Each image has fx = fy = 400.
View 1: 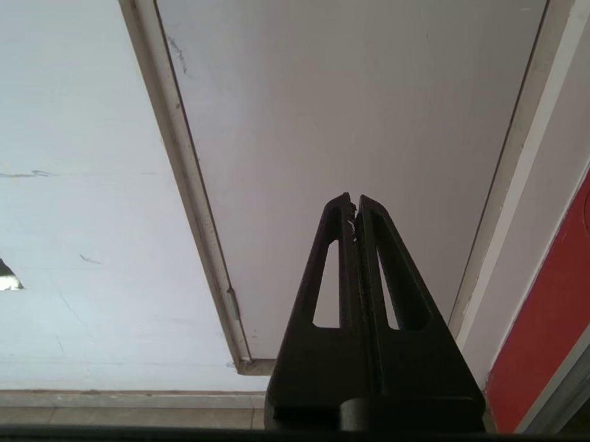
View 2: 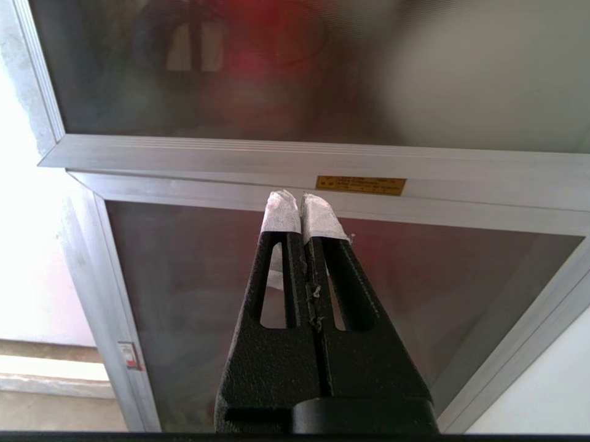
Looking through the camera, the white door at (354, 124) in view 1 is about 0.624 m away.
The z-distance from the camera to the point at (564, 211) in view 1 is 0.657 m.
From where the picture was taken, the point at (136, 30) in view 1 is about 0.543 m away.
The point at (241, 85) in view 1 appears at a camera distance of 0.598 m.
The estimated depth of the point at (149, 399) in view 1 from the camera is 1.211 m.
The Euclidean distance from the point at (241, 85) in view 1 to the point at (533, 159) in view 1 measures 0.466 m.
